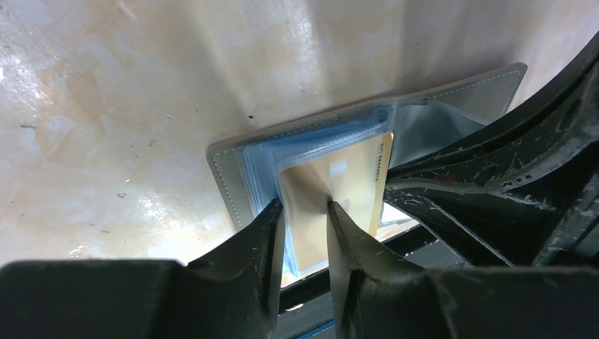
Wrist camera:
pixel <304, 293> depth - 24.7 cm
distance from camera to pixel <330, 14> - 10.7 cm
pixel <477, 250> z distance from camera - 13.6 cm
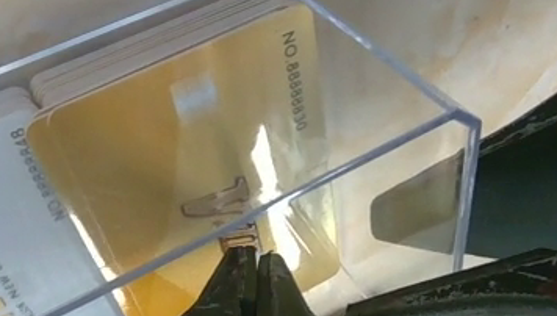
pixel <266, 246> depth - 16.3 cm
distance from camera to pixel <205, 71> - 12.7 cm
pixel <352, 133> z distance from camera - 17.9 cm
